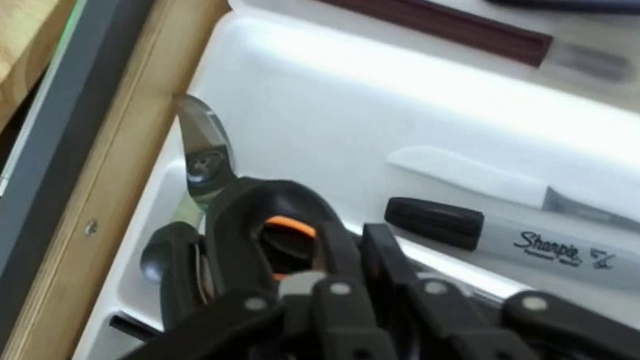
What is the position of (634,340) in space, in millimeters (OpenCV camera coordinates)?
(58, 30, 118)

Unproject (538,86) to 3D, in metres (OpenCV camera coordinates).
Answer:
(0.104, -0.045, 0.307)

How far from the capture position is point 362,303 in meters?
0.125

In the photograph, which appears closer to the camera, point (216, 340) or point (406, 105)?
point (216, 340)

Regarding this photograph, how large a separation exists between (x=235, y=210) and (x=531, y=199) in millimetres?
219

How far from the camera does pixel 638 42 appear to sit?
33.8 centimetres

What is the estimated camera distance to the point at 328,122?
0.370 metres

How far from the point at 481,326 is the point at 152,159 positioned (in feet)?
0.822

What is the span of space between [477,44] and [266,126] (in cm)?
12.9

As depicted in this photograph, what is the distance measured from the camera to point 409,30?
37.0cm

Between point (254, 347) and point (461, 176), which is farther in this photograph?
point (461, 176)

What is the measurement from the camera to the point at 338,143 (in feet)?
1.204

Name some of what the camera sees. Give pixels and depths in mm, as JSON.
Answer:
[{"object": "black scissors", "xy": [241, 207], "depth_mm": 168}]

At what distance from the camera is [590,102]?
0.302 meters

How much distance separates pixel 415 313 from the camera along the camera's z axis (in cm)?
13.2

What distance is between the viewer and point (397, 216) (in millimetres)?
343

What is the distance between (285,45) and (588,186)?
0.182 metres
